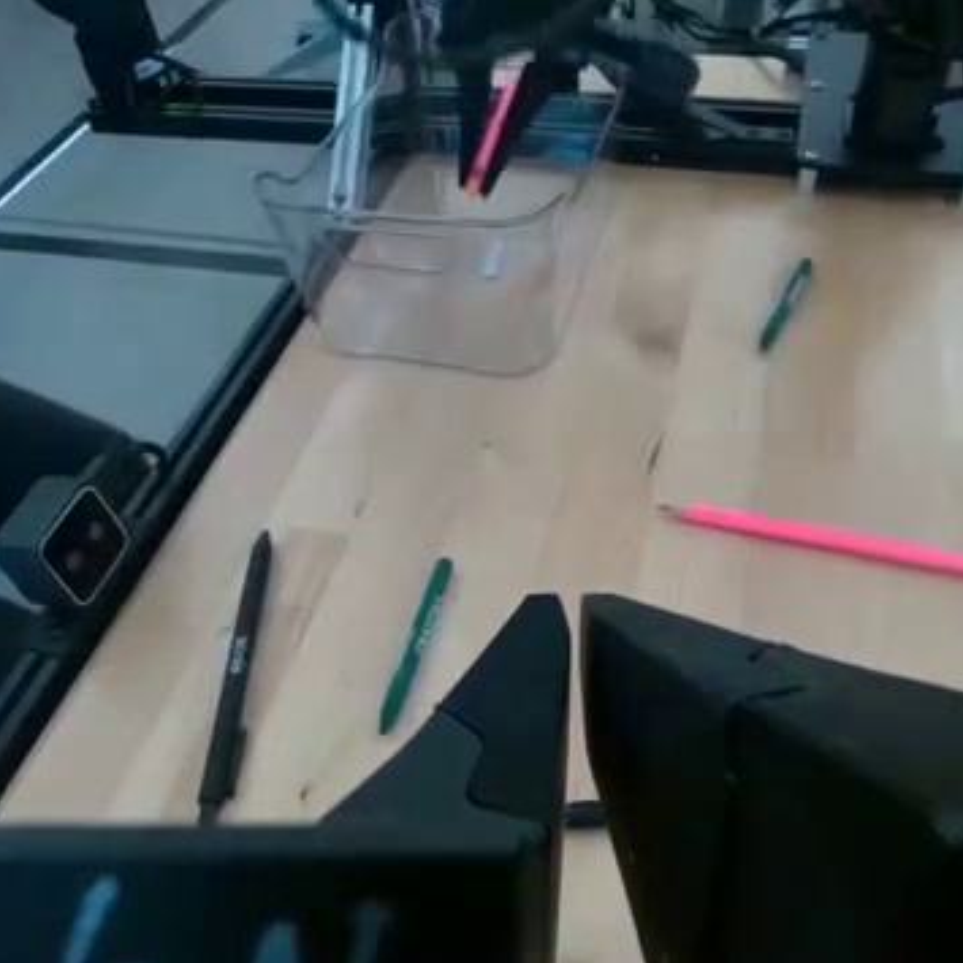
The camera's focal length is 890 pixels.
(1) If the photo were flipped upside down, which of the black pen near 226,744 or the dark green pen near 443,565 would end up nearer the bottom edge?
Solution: The dark green pen
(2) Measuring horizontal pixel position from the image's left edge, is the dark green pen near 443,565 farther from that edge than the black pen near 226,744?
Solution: Yes
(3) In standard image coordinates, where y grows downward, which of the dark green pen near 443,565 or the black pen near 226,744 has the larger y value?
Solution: The black pen
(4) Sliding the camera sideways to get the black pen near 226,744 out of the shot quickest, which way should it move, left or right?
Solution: Right
